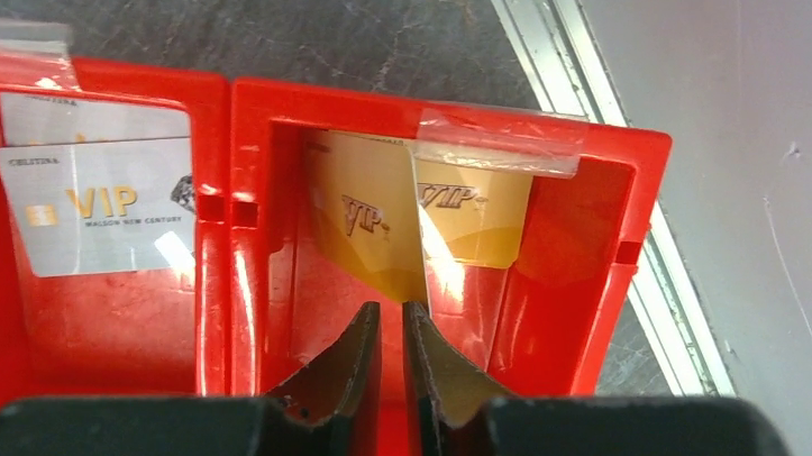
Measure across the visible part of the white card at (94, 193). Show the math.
Real size ≈ 5.4 cm
Edges: (92, 144), (99, 272)
Size in pixels = √((99 - 92)² + (272 - 144)²) = 128 px
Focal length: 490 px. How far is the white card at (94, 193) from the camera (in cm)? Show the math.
Depth = focal length · real size / size in pixels = 490 · 5.4 / 128 = 20.7 cm
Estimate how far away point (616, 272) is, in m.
0.147
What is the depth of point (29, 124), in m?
0.184
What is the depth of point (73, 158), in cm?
18.8
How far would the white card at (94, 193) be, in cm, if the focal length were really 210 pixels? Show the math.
Depth = focal length · real size / size in pixels = 210 · 5.4 / 128 = 8.9 cm
